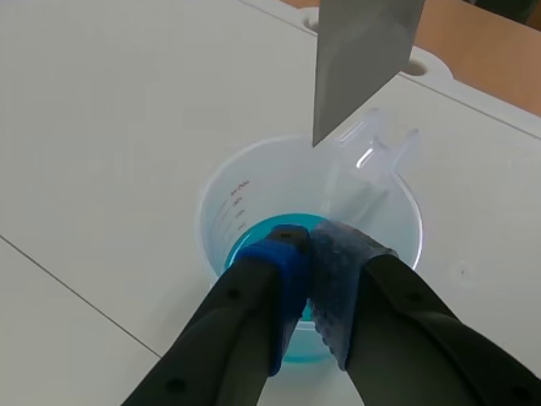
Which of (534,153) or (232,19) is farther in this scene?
(232,19)

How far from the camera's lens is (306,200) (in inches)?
10.29

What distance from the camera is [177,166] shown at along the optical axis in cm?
32.5

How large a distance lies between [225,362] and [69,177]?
0.945 feet

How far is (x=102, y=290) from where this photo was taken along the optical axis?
282 millimetres

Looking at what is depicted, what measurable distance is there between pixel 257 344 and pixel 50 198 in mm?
270

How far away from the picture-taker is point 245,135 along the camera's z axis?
0.337 meters

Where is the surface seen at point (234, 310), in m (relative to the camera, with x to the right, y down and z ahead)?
(-0.006, 0.018, 0.080)

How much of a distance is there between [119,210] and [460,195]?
21.8cm

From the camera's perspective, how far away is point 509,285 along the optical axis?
0.276 meters

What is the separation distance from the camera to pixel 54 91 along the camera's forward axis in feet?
1.181

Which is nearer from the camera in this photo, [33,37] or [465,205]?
[465,205]

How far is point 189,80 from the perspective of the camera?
0.363 metres

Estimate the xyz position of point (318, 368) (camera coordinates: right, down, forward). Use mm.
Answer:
(26, 89, 255)

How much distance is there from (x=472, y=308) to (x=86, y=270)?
22.7 cm

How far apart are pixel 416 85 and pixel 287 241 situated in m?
0.283

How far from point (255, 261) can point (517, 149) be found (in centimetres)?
28.7

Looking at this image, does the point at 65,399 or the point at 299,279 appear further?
the point at 65,399

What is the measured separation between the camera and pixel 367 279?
94mm

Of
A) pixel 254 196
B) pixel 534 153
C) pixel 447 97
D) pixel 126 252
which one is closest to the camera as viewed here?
pixel 254 196

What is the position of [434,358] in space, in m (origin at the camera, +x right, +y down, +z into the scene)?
(0.024, 0.023, 0.070)

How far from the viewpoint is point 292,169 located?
242 millimetres

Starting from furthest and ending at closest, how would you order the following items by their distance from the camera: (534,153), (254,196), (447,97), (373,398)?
(447,97)
(534,153)
(254,196)
(373,398)
